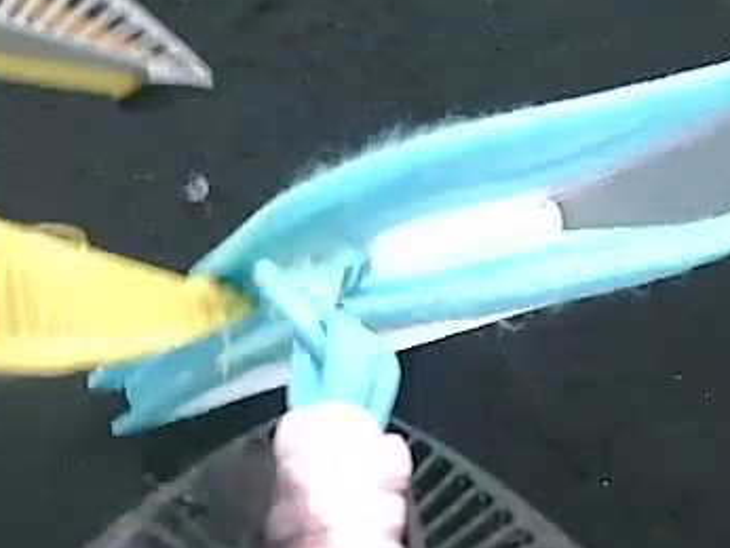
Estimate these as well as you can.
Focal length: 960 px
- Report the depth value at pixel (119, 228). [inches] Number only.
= 13.7
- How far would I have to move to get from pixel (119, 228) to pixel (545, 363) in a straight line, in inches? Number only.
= 6.6
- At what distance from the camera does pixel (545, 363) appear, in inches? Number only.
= 14.5
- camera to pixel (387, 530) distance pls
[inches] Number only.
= 4.4
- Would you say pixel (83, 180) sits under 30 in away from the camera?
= Yes.
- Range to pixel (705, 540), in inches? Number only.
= 14.0
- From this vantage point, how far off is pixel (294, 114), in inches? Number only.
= 15.1
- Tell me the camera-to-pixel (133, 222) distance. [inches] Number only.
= 13.8
